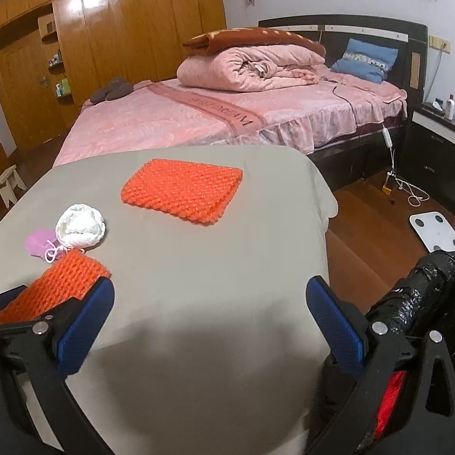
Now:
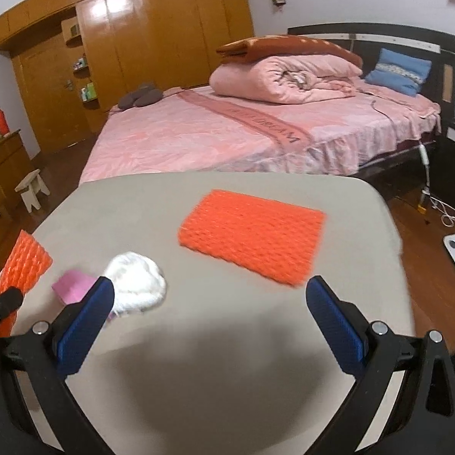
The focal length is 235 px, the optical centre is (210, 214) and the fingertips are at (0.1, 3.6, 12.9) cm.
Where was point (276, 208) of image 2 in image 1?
[201, 169]
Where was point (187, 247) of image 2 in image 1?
[127, 202]
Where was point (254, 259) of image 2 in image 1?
[175, 205]
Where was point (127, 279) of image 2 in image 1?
[75, 222]
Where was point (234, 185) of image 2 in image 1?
[173, 155]
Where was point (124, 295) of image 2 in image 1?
[72, 234]
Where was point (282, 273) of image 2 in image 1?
[196, 215]
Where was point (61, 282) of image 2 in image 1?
[29, 236]
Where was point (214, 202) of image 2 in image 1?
[152, 167]
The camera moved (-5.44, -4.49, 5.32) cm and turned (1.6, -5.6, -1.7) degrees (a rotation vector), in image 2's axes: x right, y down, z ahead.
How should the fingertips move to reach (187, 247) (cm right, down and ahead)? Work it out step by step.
Same point in image 1: (127, 202)
Lens distortion: small
Without the rotation = (127, 202) rotated by (-1.6, 5.6, 1.7) degrees = (152, 207)
Parallax in y = 207 - 247 = -40 px
Pixels from centre = 207 - 214 = -7 px
Depth = (focal length * move down - pixels from centre * move ahead) / parallax = (235 * (-4.49) - (-7) * 5.32) / (-40) = (-1055.15 - (-37.24)) / (-40) = -1017.91 / (-40) = 25.4 cm
Right of the camera = (x - centre x) * depth / focal length = (187 - 210) * 25.4 / 235 = -2.5 cm
Down from the camera = (y - centre y) * depth / focal length = (247 - 214) * 25.4 / 235 = 3.6 cm
Offset = (right, down, depth) - fingertips = (-2.5, 3.6, 25.4) - (0.1, 3.6, 12.9) = (-2.6, 0.0, 12.5) cm
Between the fingers? no
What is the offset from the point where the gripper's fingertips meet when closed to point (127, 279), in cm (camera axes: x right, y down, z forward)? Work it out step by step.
Same point in image 1: (75, 222)
Lens distortion: too large to triangulate
Depth: about 18.9 cm
Right of the camera: about -7.3 cm
Down from the camera: about 5.6 cm
Offset = (right, down, depth) - fingertips = (-7.3, 5.6, 18.9) - (0.1, 3.6, 12.9) = (-7.4, 2.0, 6.0) cm
Between the fingers? no
